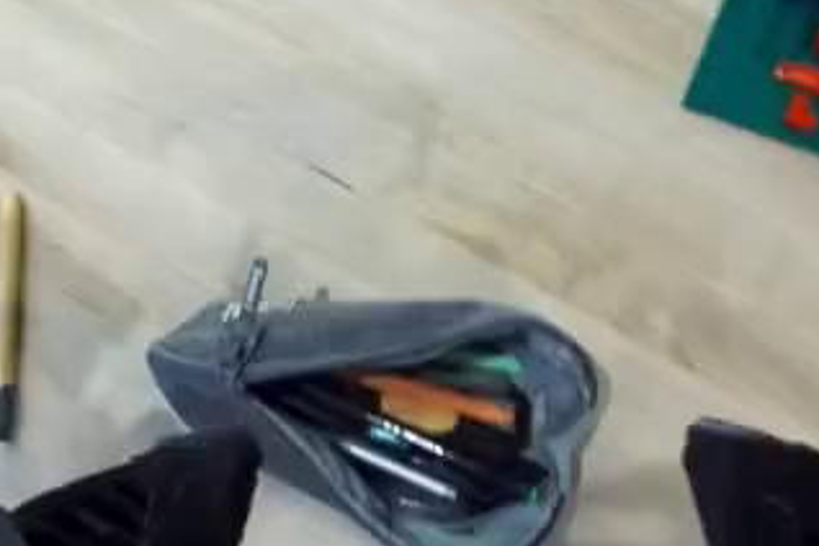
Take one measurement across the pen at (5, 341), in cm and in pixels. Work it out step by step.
Physical span ≈ 14.3 cm
Edges: (0, 439), (14, 194)
Span in the image = √((14 − 0)² + (439 − 194)²) = 245 px
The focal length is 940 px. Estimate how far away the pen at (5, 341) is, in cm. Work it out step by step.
Distance = focal length × physical span ÷ span in the image = 940 × 14.3 ÷ 245 = 54.9 cm
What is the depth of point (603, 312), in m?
0.522
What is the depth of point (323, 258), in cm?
53.8
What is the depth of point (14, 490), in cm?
54.2
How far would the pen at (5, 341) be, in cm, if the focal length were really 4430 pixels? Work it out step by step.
Distance = focal length × physical span ÷ span in the image = 4430 × 14.3 ÷ 245 = 258.6 cm
